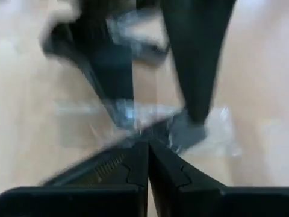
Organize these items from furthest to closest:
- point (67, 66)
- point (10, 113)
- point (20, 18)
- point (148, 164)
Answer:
point (20, 18)
point (67, 66)
point (10, 113)
point (148, 164)

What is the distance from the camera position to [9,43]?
208 millimetres

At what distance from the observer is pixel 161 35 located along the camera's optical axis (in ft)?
0.676

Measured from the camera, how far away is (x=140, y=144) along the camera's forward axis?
97 mm

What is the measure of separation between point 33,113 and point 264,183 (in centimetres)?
17.8

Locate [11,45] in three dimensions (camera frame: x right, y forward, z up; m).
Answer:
(-0.150, 0.207, 0.072)

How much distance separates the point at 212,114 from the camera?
15.4 cm

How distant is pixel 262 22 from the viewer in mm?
211

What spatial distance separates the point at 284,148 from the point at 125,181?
0.128 m

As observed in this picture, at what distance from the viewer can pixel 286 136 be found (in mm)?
143

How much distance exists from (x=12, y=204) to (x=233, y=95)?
0.164m

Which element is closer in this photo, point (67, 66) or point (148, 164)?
point (148, 164)

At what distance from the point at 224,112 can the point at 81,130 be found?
0.365ft

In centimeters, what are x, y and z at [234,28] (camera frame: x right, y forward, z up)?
(9.2, 20.8, 8.2)

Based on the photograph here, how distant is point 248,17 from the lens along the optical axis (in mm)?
216

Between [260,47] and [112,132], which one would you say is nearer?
[112,132]

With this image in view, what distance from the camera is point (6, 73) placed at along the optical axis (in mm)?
184

